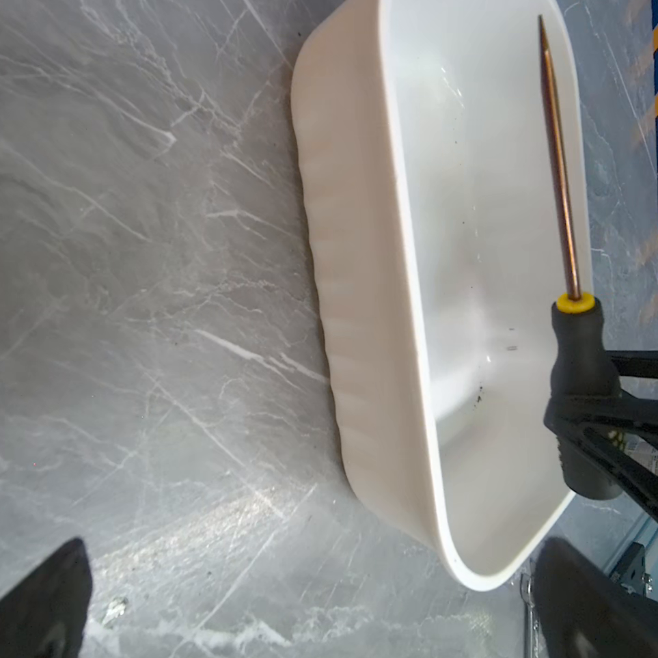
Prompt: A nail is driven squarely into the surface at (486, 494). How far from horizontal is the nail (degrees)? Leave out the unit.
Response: 7

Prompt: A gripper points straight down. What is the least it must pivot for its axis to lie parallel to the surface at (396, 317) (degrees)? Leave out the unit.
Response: 11

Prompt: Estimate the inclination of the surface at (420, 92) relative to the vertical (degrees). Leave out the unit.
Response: 86

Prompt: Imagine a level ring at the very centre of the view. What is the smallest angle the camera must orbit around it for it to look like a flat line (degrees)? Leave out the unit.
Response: 48

